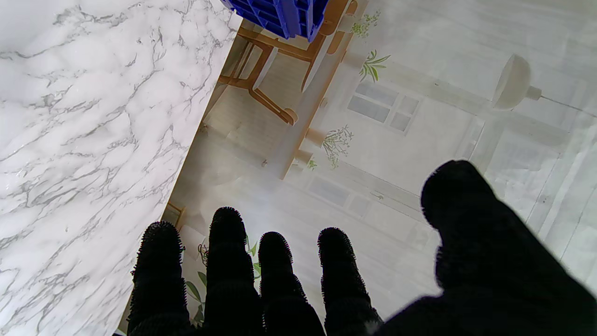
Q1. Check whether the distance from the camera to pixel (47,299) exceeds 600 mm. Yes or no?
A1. No.

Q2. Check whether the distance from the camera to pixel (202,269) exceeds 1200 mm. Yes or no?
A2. No.

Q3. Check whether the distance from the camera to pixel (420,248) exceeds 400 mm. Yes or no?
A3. Yes.

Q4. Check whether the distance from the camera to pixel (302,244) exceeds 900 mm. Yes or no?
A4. No.

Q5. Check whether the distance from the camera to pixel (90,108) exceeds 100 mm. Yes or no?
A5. Yes.

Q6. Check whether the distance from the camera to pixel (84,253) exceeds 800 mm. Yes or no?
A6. No.

